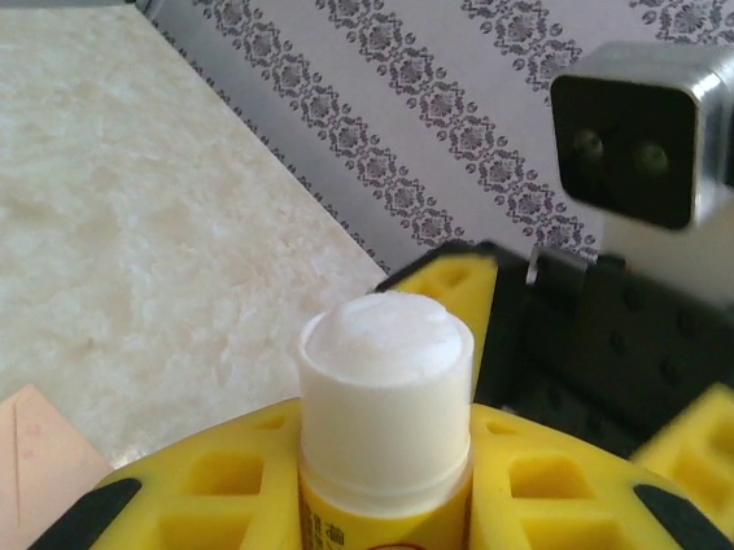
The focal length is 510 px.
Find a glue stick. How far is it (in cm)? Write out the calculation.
Location: (385, 361)
Endpoints: (302, 420), (468, 420)
Size in pixels = 468 - 302 = 166 px
Physical size ~ 2.1 cm
Distance from the camera = focal length * physical size / size in pixels = 510 * 2.1 / 166 = 6.5 cm
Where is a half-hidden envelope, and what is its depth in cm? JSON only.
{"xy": [36, 465], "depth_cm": 32.8}
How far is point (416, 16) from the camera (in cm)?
64.4
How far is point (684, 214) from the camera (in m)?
0.127
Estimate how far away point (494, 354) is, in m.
0.177
